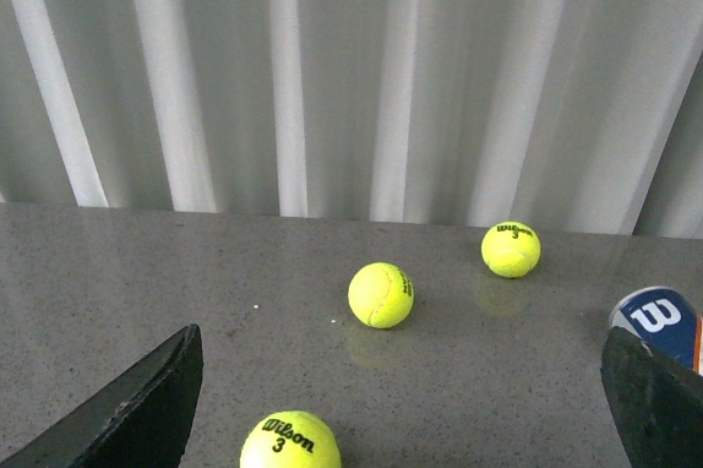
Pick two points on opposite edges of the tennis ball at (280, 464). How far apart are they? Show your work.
Actual size ~ 6.6 cm
Edges: (240, 464), (339, 464)
Size in the image = 339 - 240 = 99 px
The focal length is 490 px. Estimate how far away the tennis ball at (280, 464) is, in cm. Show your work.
Depth = focal length * actual size / size in the image = 490 * 6.6 / 99 = 32.7 cm
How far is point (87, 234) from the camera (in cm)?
64.1
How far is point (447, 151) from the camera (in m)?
0.67
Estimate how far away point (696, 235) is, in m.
0.72
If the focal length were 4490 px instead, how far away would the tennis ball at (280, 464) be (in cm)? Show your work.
Depth = focal length * actual size / size in the image = 4490 * 6.6 / 99 = 299.3 cm
